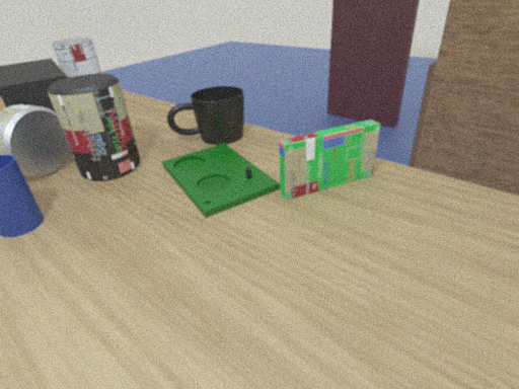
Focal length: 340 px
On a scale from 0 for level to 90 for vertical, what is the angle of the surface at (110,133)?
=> 90°
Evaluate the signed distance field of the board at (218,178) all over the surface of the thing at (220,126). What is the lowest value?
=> 0.5 inches
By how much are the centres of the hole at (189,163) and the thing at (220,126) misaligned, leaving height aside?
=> 4.1 inches
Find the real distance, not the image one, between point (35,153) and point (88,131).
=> 3.4 inches
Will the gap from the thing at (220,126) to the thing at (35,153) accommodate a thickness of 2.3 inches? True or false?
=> true
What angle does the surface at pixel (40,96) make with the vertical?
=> 0°
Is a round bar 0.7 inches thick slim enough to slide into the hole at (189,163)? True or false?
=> true
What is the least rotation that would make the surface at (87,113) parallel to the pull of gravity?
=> 0°
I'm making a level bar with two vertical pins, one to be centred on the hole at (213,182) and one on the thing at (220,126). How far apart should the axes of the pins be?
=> 5.8 inches
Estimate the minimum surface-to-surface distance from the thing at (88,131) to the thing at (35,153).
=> 1.0 inches
